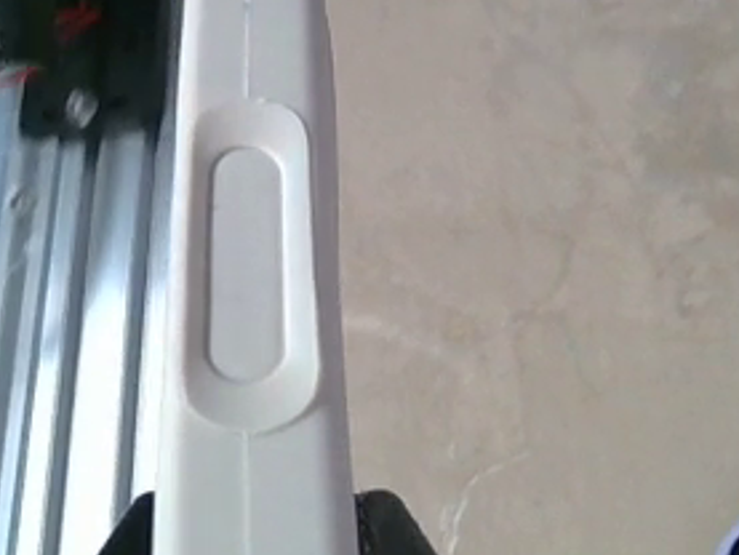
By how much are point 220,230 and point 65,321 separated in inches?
14.83

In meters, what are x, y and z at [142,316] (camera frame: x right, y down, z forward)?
(-0.092, 0.016, 0.421)

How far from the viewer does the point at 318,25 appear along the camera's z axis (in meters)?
0.084

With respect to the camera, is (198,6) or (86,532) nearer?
(198,6)

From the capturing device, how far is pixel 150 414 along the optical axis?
15.91 inches

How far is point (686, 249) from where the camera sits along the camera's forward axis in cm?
37.2

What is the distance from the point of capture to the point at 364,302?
0.396 meters

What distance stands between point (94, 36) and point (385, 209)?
168 millimetres

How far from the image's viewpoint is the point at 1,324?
439mm

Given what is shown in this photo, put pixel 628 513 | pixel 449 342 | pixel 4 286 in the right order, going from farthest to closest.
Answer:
pixel 4 286
pixel 449 342
pixel 628 513

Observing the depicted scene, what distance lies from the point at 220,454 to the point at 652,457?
306 millimetres

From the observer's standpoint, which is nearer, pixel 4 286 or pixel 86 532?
pixel 86 532

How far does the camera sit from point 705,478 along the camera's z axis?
1.126 ft

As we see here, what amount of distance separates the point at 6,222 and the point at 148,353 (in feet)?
0.337

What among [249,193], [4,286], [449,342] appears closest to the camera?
[249,193]

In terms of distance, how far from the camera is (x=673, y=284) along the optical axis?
369 mm

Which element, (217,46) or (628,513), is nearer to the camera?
(217,46)

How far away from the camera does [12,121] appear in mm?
479

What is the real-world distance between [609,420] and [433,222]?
9.7 centimetres

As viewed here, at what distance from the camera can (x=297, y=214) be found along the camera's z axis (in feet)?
0.242

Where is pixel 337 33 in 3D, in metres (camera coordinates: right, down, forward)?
(-0.014, -0.106, 0.447)

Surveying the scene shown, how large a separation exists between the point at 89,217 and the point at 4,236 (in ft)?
0.136

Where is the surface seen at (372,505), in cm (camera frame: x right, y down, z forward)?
(0.0, 1.9, 8.8)
